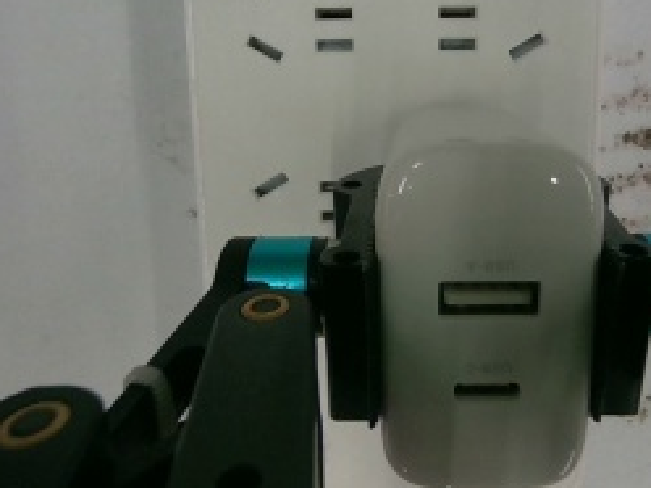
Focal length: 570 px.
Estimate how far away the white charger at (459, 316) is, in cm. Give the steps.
Actual size ≈ 2.9 cm
Edge pixels: (381, 316), (591, 316)
Apparent size = 591 - 381 = 210 px
Distance from the camera = focal length * actual size / apparent size = 570 * 2.9 / 210 = 7.9 cm
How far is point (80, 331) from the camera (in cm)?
15.5
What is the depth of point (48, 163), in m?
0.148
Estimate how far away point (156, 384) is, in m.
0.067
